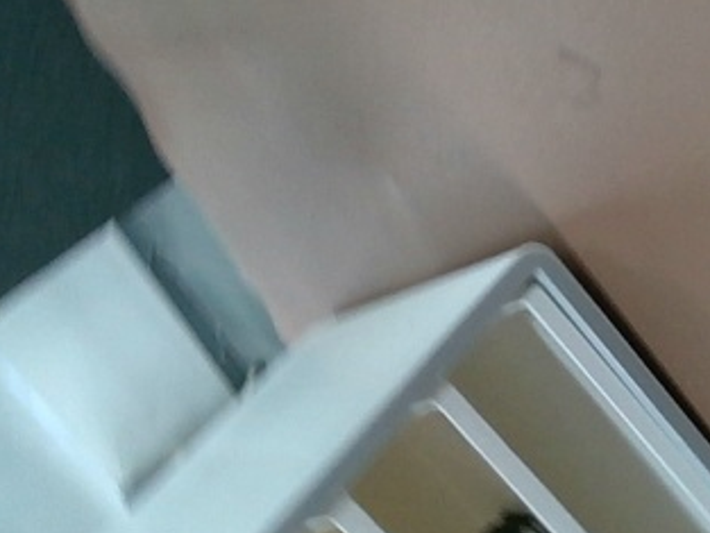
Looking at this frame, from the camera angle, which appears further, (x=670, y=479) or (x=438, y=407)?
(x=670, y=479)

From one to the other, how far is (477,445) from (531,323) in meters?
0.072

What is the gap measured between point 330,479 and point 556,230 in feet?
0.519

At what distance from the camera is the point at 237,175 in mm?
685

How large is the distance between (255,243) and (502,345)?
362 millimetres

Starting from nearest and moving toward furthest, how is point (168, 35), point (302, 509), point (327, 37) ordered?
point (302, 509)
point (327, 37)
point (168, 35)

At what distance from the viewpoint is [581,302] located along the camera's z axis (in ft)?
1.365

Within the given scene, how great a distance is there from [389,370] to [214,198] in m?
0.381

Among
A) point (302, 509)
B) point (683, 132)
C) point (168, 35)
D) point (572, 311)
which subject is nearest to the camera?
point (683, 132)

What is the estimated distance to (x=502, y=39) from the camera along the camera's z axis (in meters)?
0.354

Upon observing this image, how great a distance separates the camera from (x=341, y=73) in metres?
0.469

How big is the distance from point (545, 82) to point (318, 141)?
216mm

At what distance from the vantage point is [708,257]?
0.346m

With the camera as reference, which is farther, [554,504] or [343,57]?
[343,57]

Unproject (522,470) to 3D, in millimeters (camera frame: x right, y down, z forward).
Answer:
(77, 93, 397)

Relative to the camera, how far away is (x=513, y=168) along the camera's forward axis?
40.9 cm

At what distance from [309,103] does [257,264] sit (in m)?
0.295

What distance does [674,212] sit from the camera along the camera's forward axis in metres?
0.344

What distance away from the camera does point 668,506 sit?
1.453 feet

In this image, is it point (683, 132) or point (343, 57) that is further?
point (343, 57)

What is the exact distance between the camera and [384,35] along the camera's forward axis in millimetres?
416

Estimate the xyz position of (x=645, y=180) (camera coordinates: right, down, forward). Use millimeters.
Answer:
(118, -35, 345)

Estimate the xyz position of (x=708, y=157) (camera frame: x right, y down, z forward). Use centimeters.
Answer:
(13.1, -4.0, 31.0)
